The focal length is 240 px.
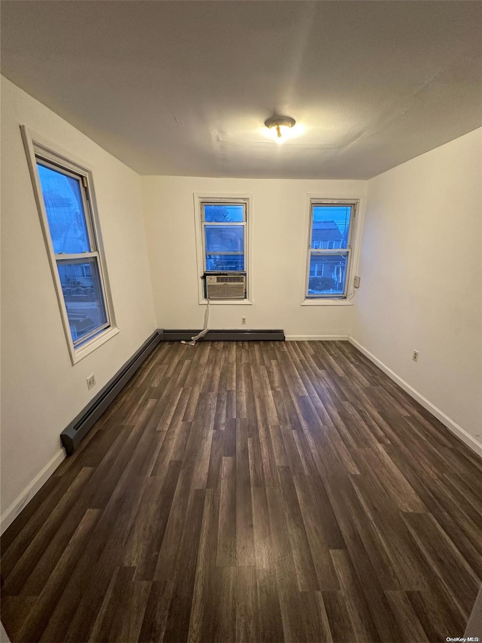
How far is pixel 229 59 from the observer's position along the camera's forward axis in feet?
3.91

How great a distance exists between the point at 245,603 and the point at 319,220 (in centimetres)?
401

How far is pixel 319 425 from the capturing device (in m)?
2.11

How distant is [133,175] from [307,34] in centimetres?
275

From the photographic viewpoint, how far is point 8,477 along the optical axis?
1.34 metres

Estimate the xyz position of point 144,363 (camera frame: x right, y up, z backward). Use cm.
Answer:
(-131, -57, -324)

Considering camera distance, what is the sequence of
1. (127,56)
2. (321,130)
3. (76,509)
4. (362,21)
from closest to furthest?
(362,21)
(127,56)
(76,509)
(321,130)

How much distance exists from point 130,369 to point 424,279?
332cm

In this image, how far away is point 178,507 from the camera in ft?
4.69

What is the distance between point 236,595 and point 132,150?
11.2 feet

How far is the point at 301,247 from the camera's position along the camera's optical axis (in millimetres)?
3643

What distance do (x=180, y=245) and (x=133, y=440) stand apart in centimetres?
270

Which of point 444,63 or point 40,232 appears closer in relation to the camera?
point 444,63

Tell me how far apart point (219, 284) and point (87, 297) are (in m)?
1.94

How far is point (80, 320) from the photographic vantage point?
85.2 inches

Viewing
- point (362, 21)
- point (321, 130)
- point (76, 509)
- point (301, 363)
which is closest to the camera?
point (362, 21)

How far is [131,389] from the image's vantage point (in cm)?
265

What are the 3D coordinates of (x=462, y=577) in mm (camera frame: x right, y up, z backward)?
(1045, -1209, -1120)

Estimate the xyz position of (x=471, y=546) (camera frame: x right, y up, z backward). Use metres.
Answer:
(1.20, -1.18, -1.24)

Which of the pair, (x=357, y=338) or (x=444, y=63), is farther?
(x=357, y=338)

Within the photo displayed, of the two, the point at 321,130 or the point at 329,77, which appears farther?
the point at 321,130

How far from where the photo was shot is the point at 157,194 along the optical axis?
3396 mm

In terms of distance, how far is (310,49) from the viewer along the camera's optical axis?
3.72 feet
